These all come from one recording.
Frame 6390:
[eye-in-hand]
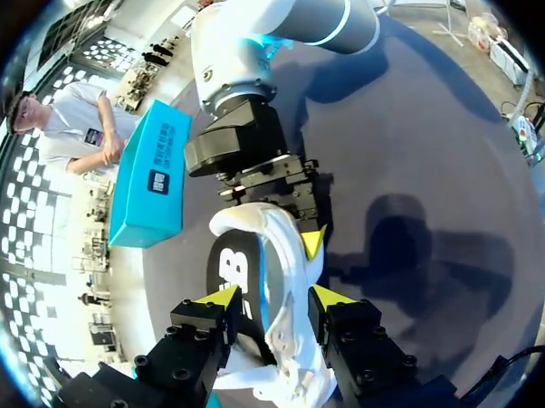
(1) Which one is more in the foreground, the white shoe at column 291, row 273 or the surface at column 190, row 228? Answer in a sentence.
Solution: The white shoe at column 291, row 273 is the nearer one.
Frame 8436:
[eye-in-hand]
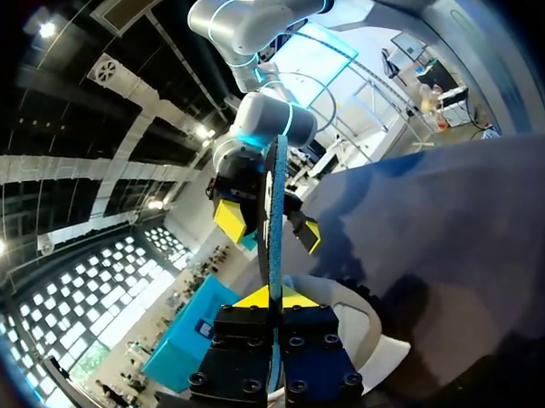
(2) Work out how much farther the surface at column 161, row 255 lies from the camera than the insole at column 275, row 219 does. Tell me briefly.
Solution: My estimate is 665 centimeters.
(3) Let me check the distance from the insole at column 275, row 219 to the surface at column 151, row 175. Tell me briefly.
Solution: About 715 centimeters apart.
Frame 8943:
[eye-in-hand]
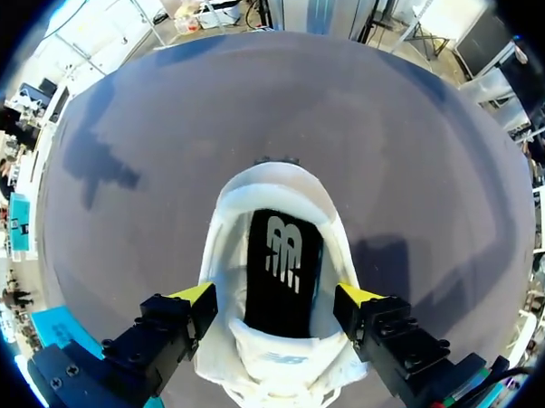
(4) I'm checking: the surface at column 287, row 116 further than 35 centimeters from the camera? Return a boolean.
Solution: False
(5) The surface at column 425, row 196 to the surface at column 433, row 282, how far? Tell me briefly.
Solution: Estimated: 11 centimeters.
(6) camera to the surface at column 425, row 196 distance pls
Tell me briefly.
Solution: 18 centimeters from the camera.
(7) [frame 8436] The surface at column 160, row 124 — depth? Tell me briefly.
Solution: The surface at column 160, row 124 sits about 478 centimeters away.
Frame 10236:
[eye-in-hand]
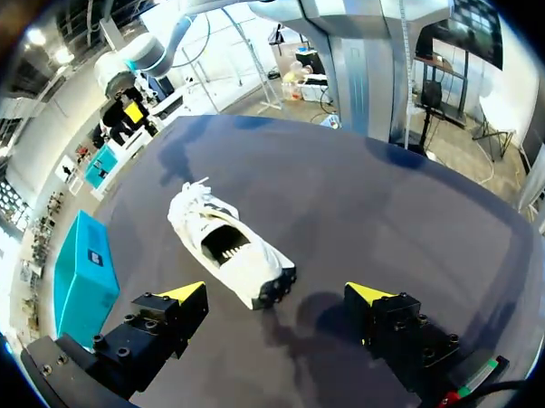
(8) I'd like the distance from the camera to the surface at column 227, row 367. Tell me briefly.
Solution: 20 centimeters, roughly.
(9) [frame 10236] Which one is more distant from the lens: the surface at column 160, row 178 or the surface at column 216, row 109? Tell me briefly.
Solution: The surface at column 216, row 109 is more distant.
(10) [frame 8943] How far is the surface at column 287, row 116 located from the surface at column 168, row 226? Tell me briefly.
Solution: It comes to 19 centimeters.
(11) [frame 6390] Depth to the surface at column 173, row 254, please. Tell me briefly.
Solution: Looks like 42 centimeters.
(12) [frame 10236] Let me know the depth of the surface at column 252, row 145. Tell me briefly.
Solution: 48 centimeters.
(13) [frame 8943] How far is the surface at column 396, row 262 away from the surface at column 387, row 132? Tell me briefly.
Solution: About 15 centimeters apart.
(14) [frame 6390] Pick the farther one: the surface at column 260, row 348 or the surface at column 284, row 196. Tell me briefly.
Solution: Looks like the surface at column 284, row 196.
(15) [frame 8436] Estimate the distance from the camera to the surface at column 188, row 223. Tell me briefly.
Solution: 741 centimeters from the camera.
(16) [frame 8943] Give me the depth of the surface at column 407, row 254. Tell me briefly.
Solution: Depth: 17 centimeters.
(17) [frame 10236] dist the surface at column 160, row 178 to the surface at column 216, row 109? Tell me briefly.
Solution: Best guess: 216 centimeters.
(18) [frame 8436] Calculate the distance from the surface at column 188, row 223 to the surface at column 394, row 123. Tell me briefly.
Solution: Somewhere around 767 centimeters.
